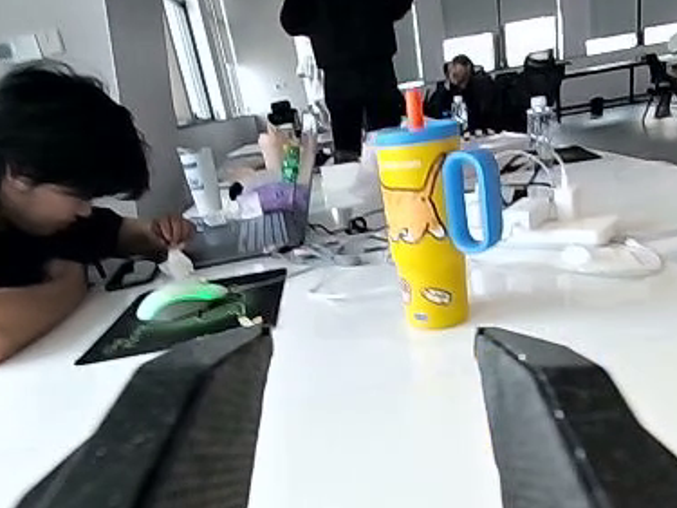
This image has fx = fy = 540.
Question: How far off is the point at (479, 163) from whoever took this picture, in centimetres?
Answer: 49 centimetres

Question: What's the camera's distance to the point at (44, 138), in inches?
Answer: 35 inches

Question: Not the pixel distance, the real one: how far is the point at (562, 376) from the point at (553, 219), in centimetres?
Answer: 77 centimetres

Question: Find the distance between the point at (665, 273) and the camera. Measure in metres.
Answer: 0.60 metres

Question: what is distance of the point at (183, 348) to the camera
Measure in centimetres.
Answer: 8 centimetres

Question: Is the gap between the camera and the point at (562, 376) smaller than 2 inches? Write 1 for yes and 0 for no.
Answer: 0

